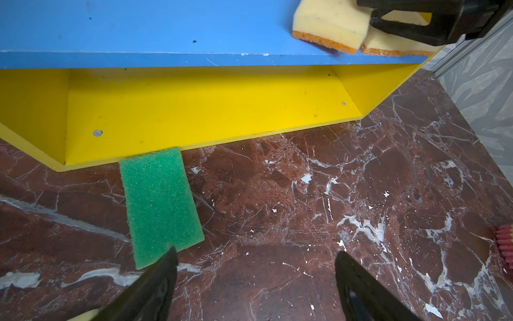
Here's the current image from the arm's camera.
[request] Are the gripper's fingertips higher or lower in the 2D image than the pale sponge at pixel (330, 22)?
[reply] lower
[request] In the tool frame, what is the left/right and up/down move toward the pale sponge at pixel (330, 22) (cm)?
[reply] 7.4 right and 12.0 up
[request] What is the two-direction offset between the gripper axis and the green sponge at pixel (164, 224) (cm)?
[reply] 9.9 left and 6.2 down
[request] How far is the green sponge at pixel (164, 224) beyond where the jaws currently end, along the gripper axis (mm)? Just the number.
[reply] 89
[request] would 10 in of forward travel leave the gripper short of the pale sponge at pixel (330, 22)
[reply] no
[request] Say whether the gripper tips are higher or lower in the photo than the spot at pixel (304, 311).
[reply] higher
